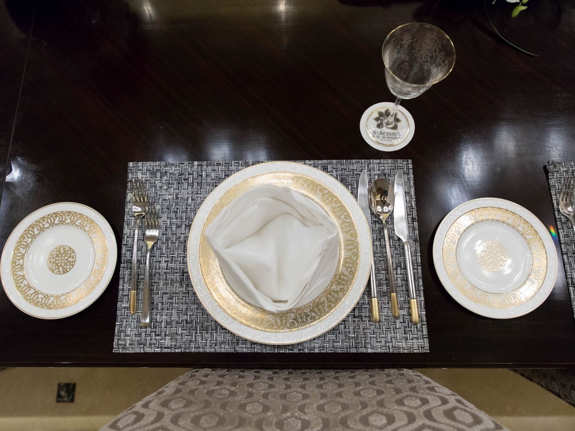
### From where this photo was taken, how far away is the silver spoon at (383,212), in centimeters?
66.5 cm

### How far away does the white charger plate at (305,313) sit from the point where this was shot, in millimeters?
612 mm

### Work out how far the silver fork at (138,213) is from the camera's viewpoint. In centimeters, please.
67.1 cm

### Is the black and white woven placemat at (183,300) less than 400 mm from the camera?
No

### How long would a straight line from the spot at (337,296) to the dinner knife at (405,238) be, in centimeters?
14.2 cm

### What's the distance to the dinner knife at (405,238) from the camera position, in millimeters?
657 mm

